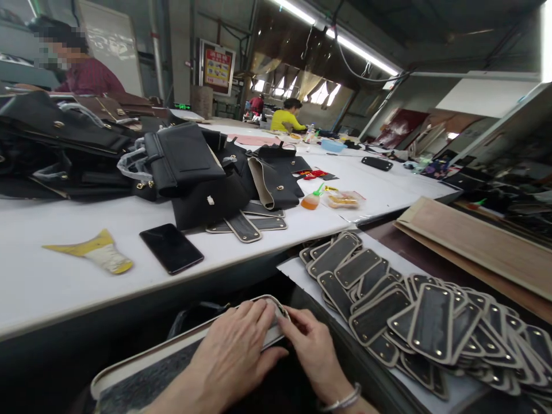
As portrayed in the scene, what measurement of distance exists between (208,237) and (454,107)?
2.577 metres

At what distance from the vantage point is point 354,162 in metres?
1.560

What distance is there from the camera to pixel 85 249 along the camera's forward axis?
1.147ft

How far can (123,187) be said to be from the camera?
49.4 centimetres

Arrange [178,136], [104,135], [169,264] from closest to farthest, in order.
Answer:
[169,264]
[178,136]
[104,135]

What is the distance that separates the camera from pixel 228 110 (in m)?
3.263

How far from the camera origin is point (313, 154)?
1.449 m

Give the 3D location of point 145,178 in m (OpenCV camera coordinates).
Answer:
(-0.300, -0.087, 0.391)

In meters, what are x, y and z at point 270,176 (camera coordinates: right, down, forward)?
(-0.020, -0.153, 0.665)

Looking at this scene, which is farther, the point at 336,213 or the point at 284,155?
the point at 284,155

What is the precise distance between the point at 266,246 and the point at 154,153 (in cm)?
41.6

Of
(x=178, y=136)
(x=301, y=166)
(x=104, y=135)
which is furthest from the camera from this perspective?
(x=301, y=166)

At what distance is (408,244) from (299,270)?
1.864 feet

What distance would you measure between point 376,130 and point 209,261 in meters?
7.697

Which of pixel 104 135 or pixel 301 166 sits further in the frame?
pixel 301 166

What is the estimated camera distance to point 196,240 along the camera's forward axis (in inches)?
17.31

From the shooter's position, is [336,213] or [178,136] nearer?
[178,136]

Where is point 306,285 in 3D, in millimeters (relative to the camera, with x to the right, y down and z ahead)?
(83, 283, 505)

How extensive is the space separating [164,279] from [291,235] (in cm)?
33.6

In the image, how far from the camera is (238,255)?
431 mm

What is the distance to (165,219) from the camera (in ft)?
1.517

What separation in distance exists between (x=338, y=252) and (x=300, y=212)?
20.9cm

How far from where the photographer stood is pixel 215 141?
597mm
